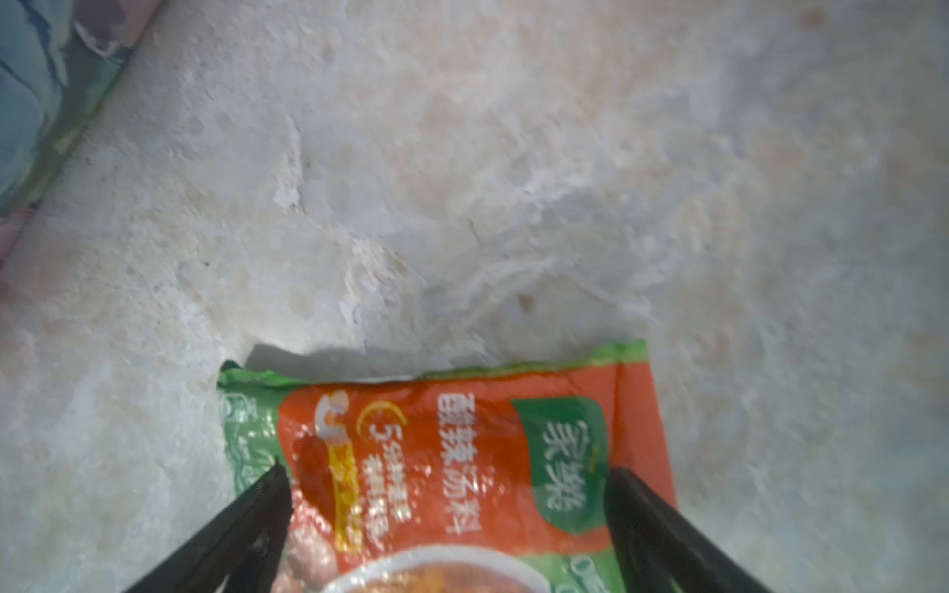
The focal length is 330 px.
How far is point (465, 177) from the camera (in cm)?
9.6
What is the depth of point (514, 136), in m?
0.092
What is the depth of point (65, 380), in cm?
12.0
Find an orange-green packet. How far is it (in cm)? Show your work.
Location: (446, 470)
Opposite edges: (236, 487), (669, 465)
Apparent size = sqrt((669 - 236)^2 + (487 - 465)^2) = 434 px
True size ≈ 13.1 cm
Distance from the camera = focal length * true size / apparent size = 330 * 13.1 / 434 = 10.0 cm
